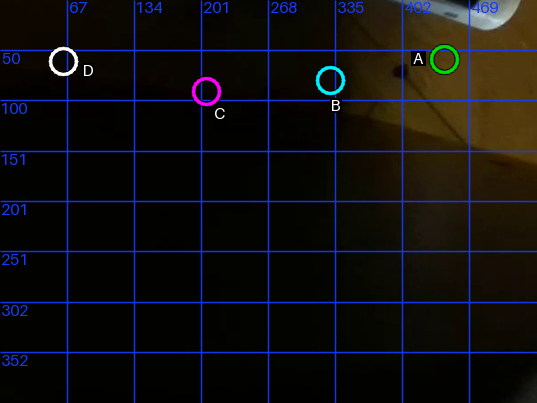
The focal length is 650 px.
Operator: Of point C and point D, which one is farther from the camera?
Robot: Point C
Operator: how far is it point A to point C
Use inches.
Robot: 3.4 inches
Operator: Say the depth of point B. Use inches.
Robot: 7.8 inches
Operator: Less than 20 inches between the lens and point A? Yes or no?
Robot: Yes
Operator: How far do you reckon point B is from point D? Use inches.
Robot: 3.2 inches
